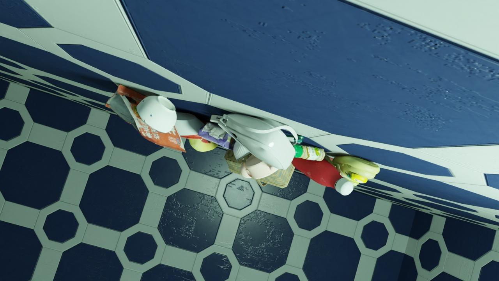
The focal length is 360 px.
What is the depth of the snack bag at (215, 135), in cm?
116.3
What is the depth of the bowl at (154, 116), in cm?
99.2
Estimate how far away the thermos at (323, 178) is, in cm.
107.5
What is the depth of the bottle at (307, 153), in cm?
103.5
